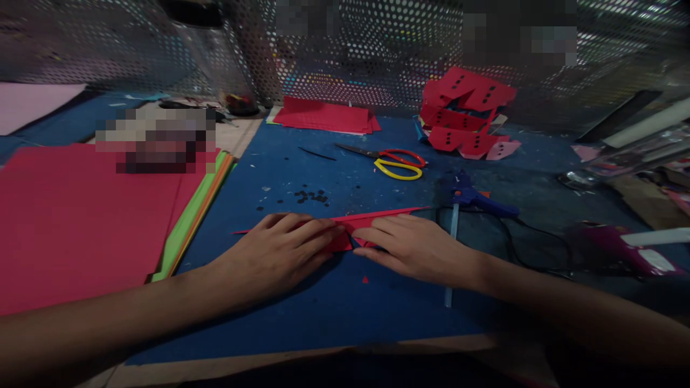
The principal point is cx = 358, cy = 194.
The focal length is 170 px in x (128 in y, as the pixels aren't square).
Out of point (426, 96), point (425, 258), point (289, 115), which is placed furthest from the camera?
point (289, 115)

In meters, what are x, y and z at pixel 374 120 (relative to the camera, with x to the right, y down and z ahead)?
(0.043, -0.259, 0.446)

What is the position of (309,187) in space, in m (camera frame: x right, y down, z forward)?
(-0.082, -0.015, 0.285)

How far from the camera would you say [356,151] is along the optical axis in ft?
1.15

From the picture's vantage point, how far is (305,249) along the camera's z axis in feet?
0.58

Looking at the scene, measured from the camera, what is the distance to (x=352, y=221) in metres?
0.26

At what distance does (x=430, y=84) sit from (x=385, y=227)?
1.324 ft

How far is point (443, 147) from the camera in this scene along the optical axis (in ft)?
1.20

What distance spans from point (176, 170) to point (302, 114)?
30.6 centimetres

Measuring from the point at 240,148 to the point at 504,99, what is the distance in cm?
52.1

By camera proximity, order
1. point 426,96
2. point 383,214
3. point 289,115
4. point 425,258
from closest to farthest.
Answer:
1. point 425,258
2. point 383,214
3. point 426,96
4. point 289,115

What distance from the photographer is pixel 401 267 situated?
190 mm

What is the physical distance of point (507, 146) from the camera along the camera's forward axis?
390 mm

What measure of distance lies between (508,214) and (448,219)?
9.6 centimetres

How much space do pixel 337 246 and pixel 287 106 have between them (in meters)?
0.45

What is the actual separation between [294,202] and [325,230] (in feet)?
0.31

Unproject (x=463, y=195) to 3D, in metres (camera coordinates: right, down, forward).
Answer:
(0.184, 0.003, 0.296)

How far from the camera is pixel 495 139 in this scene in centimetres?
35.2

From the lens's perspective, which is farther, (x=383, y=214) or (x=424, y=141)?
(x=424, y=141)

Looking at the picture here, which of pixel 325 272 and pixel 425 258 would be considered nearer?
pixel 425 258

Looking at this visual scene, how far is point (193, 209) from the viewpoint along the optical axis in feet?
0.77

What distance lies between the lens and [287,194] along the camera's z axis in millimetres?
271
